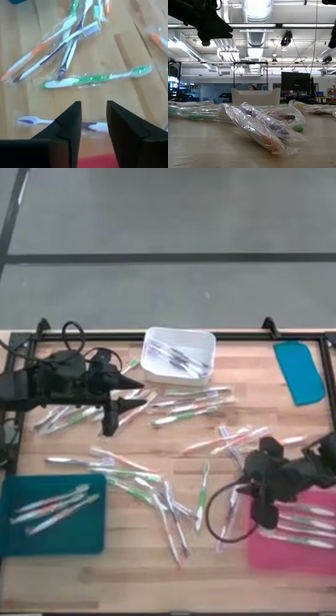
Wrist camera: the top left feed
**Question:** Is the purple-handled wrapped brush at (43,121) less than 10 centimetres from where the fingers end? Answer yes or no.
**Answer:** No.

